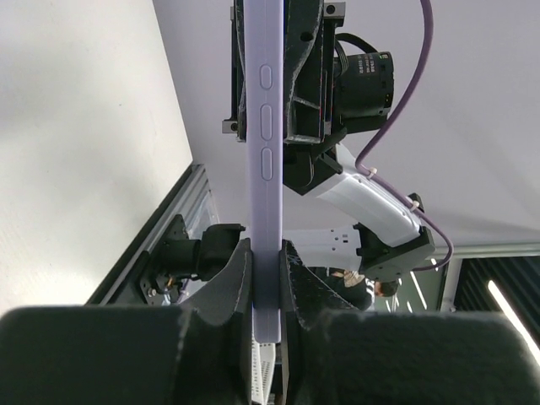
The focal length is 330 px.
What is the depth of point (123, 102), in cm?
49.5
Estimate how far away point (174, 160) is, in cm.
66.8
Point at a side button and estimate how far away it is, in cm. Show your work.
Pixel: (267, 170)
Edges: (266, 148), (267, 180)
Size in pixels = sqrt((267 - 266)^2 + (180 - 148)^2) = 32 px
Physical size ≈ 1.1 cm
Distance from the camera = focal length * physical size / size in pixels = 330 * 1.1 / 32 = 11.3 cm
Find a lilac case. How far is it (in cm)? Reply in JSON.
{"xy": [263, 14], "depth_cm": 10.0}
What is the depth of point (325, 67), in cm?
24.2
